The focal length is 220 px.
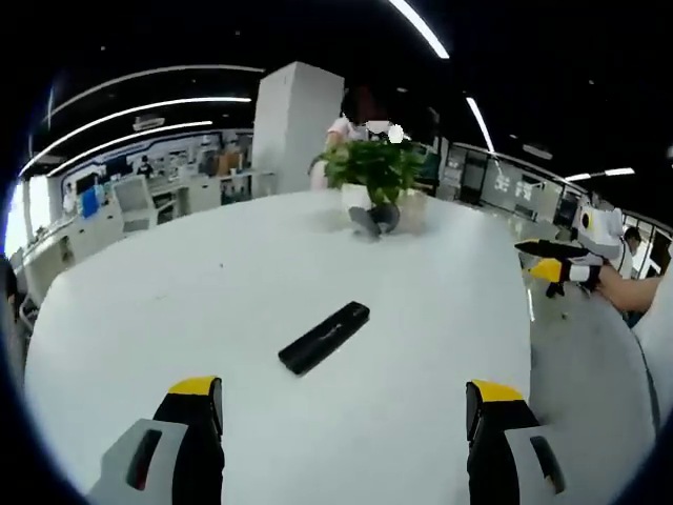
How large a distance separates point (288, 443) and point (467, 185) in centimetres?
595.0

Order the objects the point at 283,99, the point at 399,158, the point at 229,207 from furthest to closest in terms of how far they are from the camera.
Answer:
the point at 283,99 > the point at 229,207 > the point at 399,158

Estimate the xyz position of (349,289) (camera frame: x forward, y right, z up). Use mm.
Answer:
(395, 3, -35)

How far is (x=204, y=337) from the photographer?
256 mm

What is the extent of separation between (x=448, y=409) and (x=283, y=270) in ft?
1.220

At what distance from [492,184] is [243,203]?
5.591 m

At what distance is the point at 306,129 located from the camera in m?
2.480

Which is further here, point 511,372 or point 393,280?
point 393,280

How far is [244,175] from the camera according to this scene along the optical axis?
2.302 m

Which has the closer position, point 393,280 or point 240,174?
point 393,280

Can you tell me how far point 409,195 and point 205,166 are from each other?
9.373 ft

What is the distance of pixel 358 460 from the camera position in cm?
15.0

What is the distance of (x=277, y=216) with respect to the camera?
0.755 metres

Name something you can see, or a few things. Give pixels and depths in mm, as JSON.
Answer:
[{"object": "slim black remote control", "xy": [323, 338], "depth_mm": 272}, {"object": "potted green plant", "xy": [373, 168], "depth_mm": 618}, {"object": "white pillar", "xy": [294, 121], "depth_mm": 2319}, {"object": "white table", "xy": [210, 284], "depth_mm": 364}]

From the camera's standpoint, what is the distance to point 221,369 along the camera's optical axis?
21.9 cm

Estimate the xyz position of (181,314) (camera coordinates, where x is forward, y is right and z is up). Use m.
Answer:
(0.284, -0.272, -0.072)

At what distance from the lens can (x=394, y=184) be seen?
63.9 centimetres

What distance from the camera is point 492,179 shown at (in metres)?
4.287
